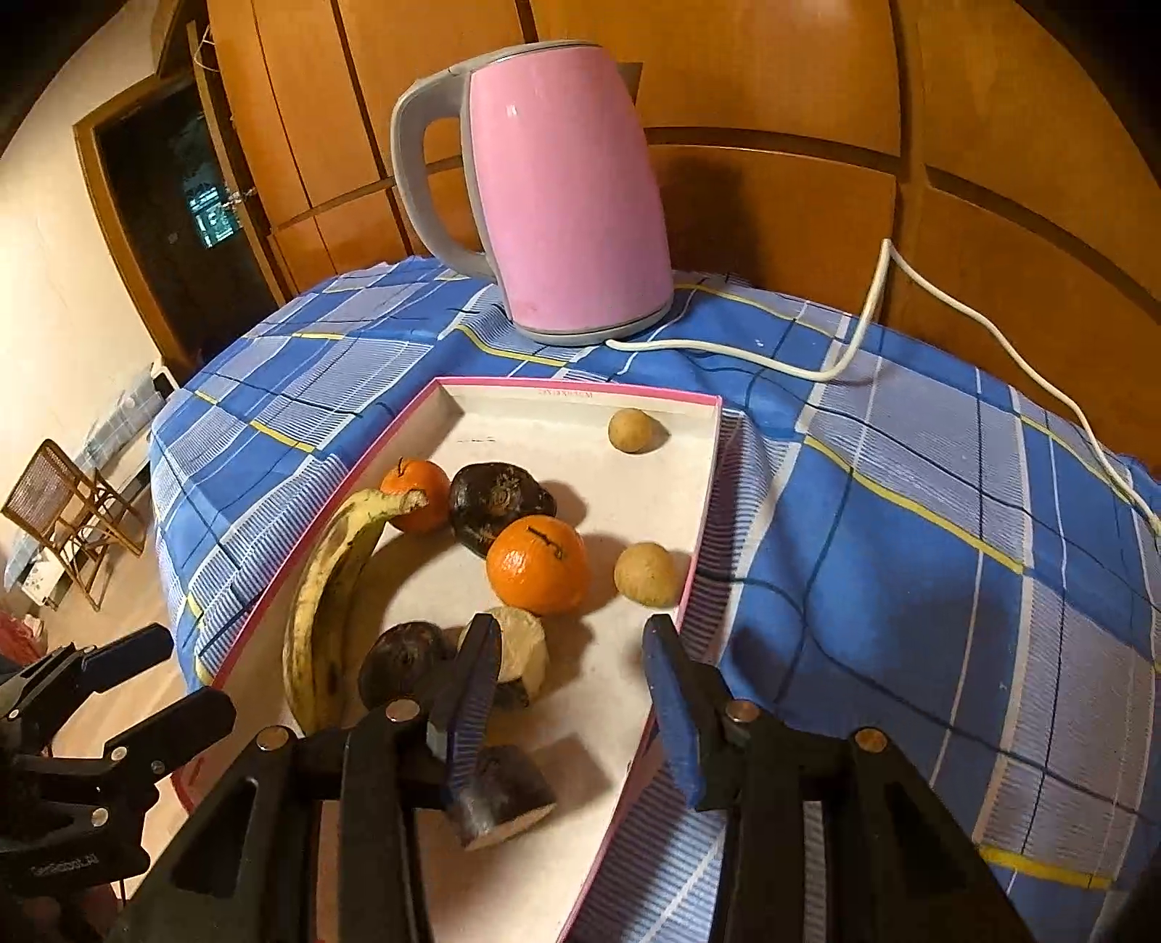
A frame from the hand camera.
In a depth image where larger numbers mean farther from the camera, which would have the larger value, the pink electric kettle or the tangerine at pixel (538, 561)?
the pink electric kettle
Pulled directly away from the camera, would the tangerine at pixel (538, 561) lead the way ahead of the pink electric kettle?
no
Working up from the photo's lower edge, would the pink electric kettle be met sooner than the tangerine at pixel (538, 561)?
no
